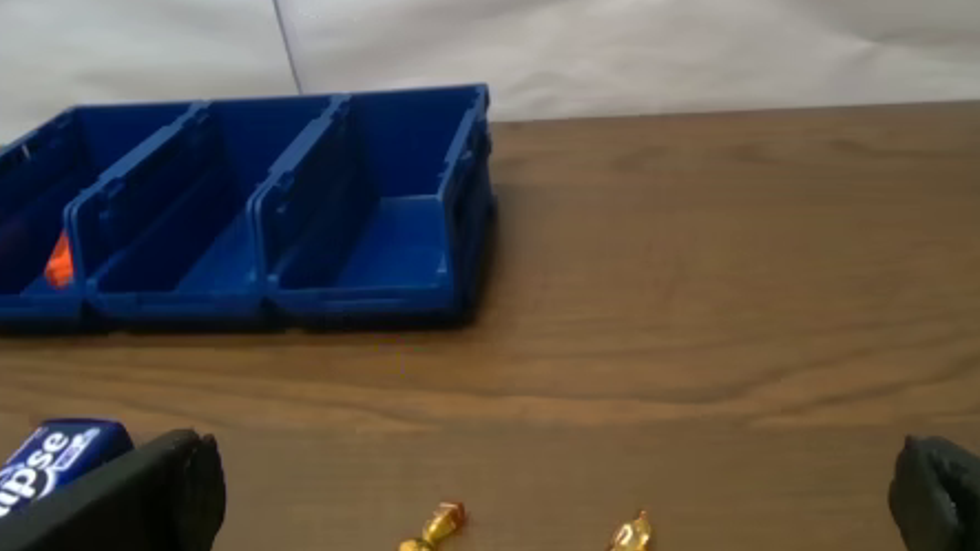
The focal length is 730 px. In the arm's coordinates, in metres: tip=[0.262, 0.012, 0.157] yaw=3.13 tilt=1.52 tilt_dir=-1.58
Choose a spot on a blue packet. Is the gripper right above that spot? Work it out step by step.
Blue packet: at (27, 479)
Going straight down, the gripper lands: below the picture
Offset right in the picture ≈ -0.225 m
Offset up in the picture ≈ 0.115 m
Picture right, in the arm's axes = (cos(yaw), sin(yaw)) = (cos(3.13), sin(3.13)) = (-1.000, 0.012)
Picture up, in the arm's axes = (-sin(yaw), cos(yaw)) = (-0.012, -1.000)
Move = offset right × picture right + offset up × picture up = -0.225 × (-1.000, 0.012) + 0.115 × (-0.012, -1.000) = (0.224, -0.118) m
Target = tip + move = (0.262, 0.012) + (0.224, -0.118) = (0.486, -0.106) m
Distance to move = √(0.224² + (-0.118)²) = 0.253 m
Lined up (within 0.02 m)? 0.253 ≥ 0.02, so no
